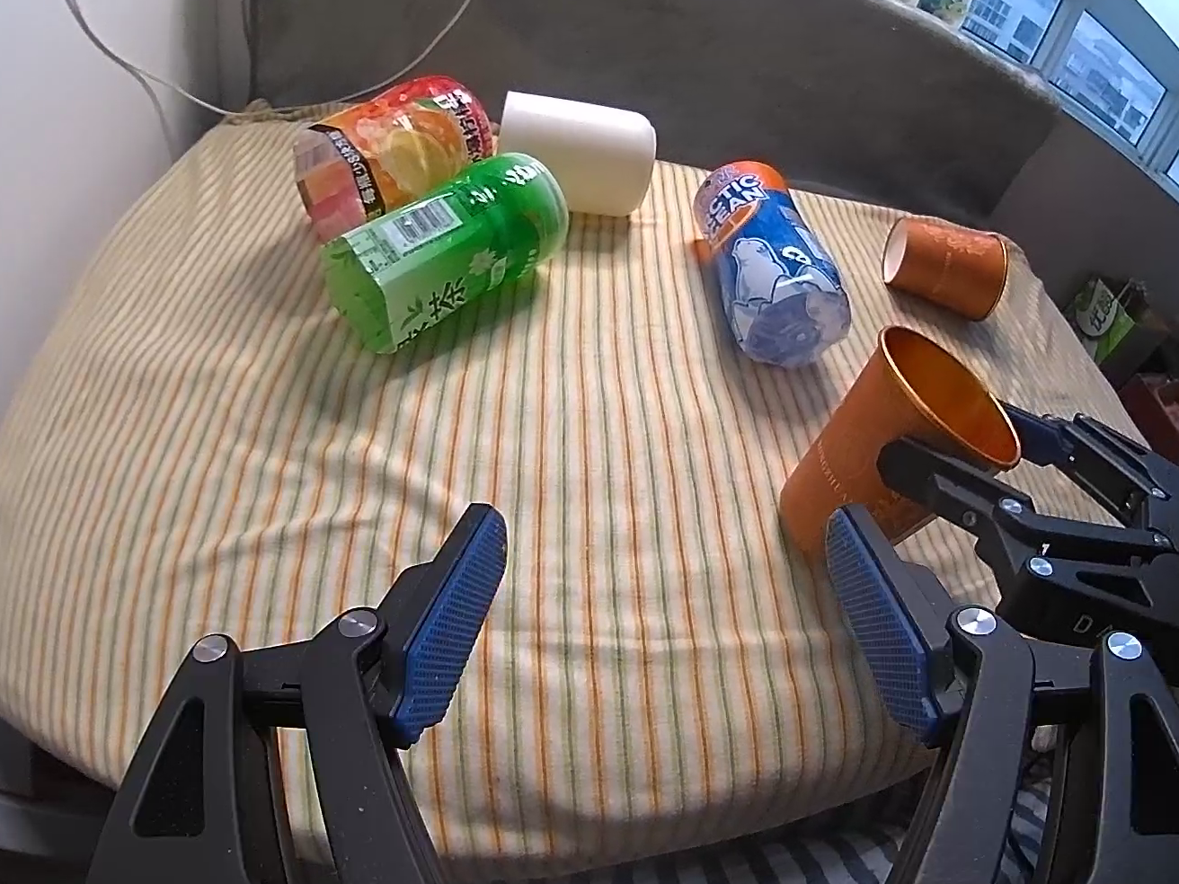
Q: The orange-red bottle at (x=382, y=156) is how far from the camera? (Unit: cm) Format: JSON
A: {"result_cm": 23.1}
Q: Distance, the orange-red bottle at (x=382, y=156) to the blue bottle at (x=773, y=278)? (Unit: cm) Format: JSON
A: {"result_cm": 20.2}
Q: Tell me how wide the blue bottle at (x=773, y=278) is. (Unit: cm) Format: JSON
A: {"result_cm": 5.9}
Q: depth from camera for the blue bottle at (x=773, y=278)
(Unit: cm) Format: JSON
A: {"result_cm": 26.3}
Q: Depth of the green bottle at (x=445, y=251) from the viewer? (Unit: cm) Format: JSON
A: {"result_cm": 22.0}
